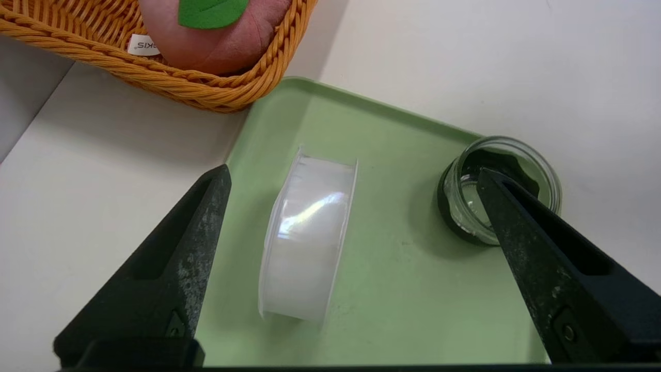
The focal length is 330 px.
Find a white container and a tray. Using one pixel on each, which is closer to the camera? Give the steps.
White container: at (308, 221), depth ≈ 15.9 cm
Tray: at (427, 306), depth ≈ 24.7 cm
Depths: 15.9 < 24.7
Answer: white container
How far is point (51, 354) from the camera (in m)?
0.222
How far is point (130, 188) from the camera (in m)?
0.261
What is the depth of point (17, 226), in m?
0.246
